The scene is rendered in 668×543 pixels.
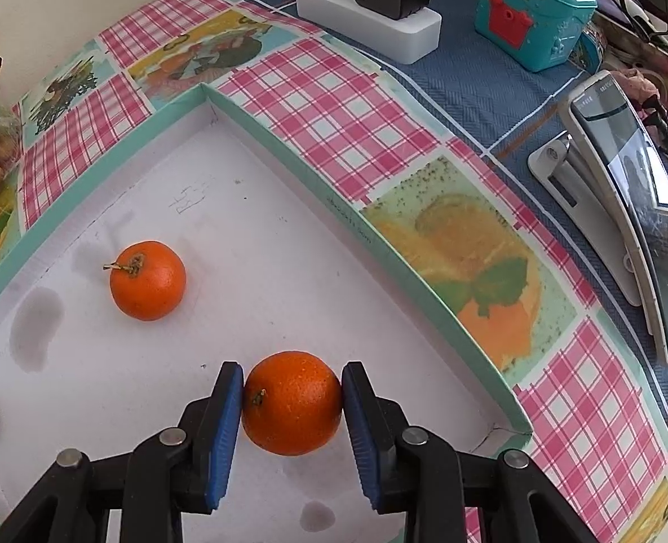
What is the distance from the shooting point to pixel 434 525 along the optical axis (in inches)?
1.92

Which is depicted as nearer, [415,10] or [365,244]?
[365,244]

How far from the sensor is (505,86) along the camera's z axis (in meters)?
0.198

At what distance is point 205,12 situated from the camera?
0.811 ft

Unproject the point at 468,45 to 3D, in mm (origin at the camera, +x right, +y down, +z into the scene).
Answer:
(112, -176, 216)

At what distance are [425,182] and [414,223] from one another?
2.5cm

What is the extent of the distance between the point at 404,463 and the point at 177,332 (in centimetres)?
11.9

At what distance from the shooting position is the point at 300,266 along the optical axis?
15.6cm

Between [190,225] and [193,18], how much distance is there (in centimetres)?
24.1

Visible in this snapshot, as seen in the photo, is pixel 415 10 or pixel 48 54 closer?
pixel 415 10

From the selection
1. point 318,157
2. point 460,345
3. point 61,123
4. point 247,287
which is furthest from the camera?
point 61,123

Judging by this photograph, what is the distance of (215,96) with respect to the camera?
160 millimetres

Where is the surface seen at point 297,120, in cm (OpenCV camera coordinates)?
(-1.9, -8.7, 18.5)

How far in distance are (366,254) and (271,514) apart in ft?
0.399

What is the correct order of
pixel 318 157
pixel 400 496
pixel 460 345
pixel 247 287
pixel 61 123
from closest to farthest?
pixel 400 496 < pixel 460 345 < pixel 247 287 < pixel 318 157 < pixel 61 123

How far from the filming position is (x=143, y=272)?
0.416 feet

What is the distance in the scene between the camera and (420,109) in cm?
18.9

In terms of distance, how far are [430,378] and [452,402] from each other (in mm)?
15

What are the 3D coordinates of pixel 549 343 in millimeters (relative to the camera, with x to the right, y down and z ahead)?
(108, 34, 145)

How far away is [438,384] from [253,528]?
4.09 inches

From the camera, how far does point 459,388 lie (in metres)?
0.138

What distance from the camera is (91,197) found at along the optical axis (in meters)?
0.158

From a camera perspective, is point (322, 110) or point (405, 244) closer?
point (405, 244)
